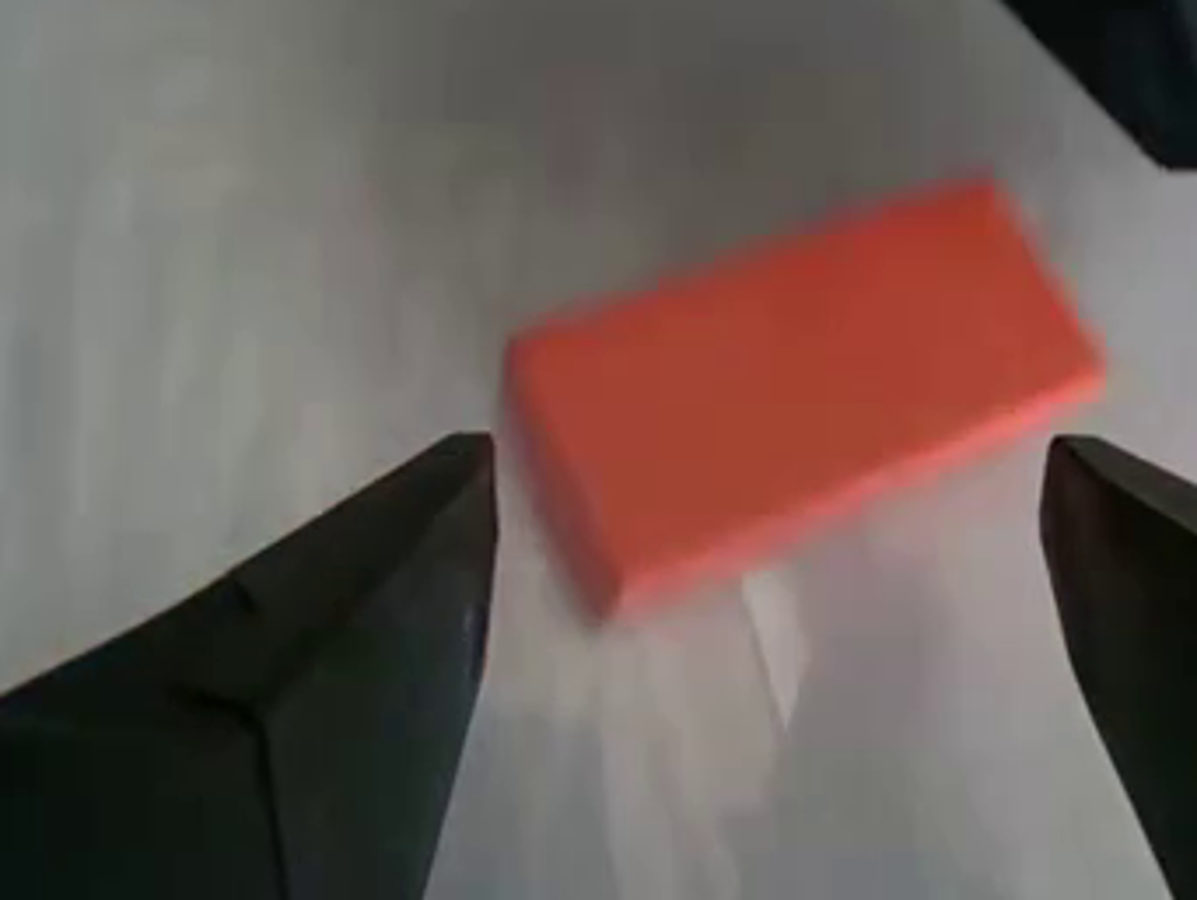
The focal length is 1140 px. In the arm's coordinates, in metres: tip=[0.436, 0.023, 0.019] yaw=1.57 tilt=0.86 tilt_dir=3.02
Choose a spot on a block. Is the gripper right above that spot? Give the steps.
Block: at (803, 390)
Spot straight below the gripper: (738, 529)
Offset right in the picture ~ 0.008 m
Offset up in the picture ~ 0.016 m
Picture right, in the arm's axes = (cos(yaw), sin(yaw)) = (cos(1.57), sin(1.57)) = (0.001, 1.000)
Picture up, in the arm's axes = (-sin(yaw), cos(yaw)) = (-1.000, 0.001)
Move = offset right * picture right + offset up * picture up = 0.008 * (0.001, 1.000) + 0.016 * (-1.000, 0.001) = (-0.016, 0.008) m
New position = tip + move = (0.436, 0.023) + (-0.016, 0.008) = (0.420, 0.031) m
Distance to move = sqrt((-0.016)**2 + 0.008**2) = 0.018 m
Lined up (within 0.02 m)? 0.018 < 0.02, so yes
